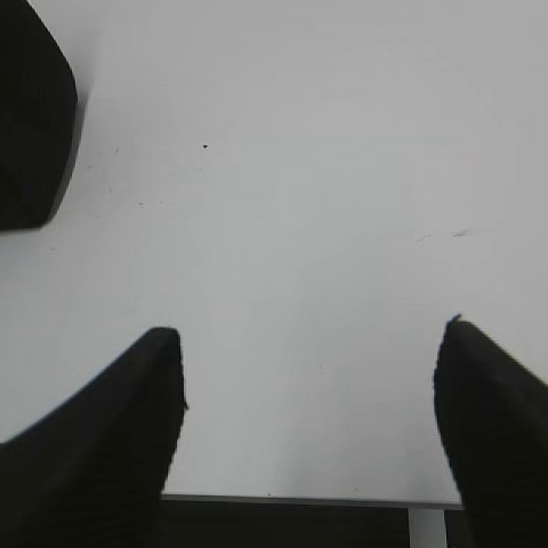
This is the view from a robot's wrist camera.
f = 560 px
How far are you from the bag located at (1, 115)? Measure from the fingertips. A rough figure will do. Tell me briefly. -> Looks like 34 cm.
